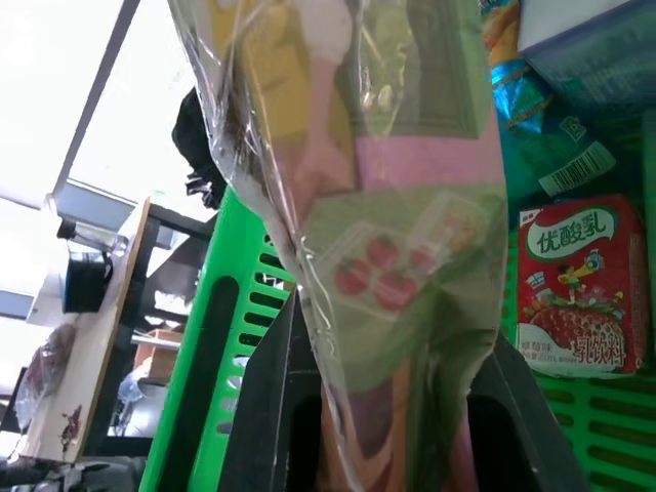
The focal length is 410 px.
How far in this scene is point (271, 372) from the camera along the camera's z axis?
68 mm

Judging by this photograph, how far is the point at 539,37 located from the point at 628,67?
43 mm

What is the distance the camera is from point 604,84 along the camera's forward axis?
205mm

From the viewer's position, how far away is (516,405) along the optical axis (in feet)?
0.206

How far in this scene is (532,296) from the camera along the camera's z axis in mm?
227

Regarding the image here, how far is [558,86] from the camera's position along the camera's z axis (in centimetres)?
21.7

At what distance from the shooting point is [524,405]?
2.49 inches

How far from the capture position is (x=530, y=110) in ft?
0.737

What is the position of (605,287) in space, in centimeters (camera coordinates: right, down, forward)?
(13.7, 2.0, 19.8)

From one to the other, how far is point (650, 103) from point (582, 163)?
0.133 feet

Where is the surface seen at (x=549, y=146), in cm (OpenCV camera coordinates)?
(12.7, -5.8, 22.9)

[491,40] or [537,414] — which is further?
[491,40]

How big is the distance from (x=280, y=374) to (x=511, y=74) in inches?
8.86

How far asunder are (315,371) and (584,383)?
0.716ft

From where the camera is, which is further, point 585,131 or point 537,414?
point 585,131

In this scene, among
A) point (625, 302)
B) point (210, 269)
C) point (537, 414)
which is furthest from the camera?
point (210, 269)

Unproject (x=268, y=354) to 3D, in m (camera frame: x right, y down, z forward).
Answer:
(-0.011, 0.019, 0.072)

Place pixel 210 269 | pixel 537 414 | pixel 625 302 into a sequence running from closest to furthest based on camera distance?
pixel 537 414, pixel 625 302, pixel 210 269

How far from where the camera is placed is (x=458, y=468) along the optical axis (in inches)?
2.58

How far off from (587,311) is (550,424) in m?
0.169

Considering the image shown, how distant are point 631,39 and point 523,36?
0.052 meters

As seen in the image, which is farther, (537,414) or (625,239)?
(625,239)

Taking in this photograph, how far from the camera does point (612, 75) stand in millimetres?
198
